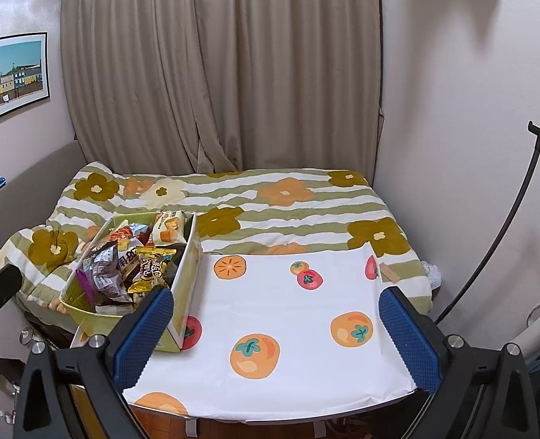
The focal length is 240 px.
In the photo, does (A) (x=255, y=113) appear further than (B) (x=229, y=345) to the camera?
Yes

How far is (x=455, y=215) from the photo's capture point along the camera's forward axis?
72.4 cm

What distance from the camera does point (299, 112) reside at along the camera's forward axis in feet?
4.20

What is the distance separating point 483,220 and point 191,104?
4.792 ft

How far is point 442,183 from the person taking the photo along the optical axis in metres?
0.79

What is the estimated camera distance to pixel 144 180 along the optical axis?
1.35 meters

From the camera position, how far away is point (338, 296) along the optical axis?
0.49 m

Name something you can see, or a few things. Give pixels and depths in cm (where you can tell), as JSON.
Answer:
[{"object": "orange-and-red fruit-print cloth", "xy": [285, 305], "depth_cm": 48.2}, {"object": "green-striped flower quilt", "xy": [274, 202], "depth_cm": 116.6}, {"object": "thin black curved lamp pole", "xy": [503, 228]}]

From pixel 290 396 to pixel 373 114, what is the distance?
138.2cm

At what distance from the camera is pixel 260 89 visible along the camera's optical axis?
1142 millimetres

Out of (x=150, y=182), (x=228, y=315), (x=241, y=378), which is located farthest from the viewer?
(x=150, y=182)

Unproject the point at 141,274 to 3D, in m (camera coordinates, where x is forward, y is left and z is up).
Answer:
(0.386, 0.230, -0.099)

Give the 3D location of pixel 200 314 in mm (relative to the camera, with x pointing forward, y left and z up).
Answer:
(460, 144, -194)

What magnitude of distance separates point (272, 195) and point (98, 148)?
1.25m

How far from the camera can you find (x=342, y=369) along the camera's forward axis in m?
0.35

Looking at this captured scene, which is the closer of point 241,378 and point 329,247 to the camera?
point 241,378

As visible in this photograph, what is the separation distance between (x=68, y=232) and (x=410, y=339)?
129.9 cm

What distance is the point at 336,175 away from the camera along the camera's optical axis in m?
1.39
